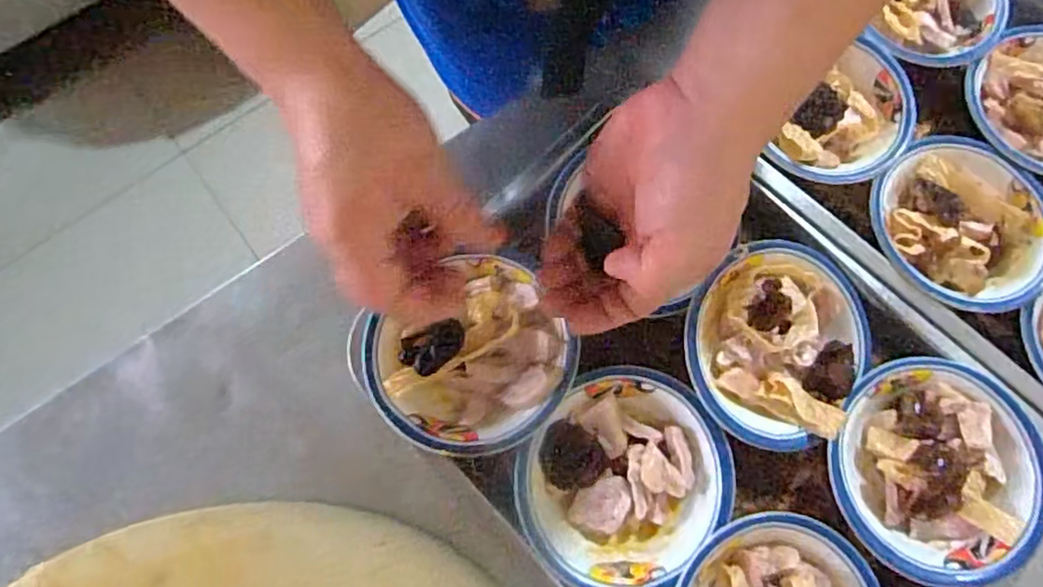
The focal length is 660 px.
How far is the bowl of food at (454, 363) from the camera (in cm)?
42.2
